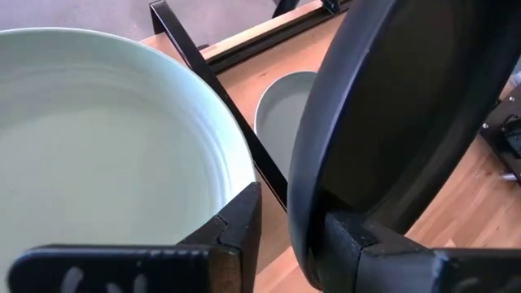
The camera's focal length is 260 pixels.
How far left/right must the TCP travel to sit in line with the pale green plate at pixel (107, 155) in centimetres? Left: 10.6 centimetres
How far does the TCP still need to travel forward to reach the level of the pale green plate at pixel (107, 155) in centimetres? Around 5.4 centimetres
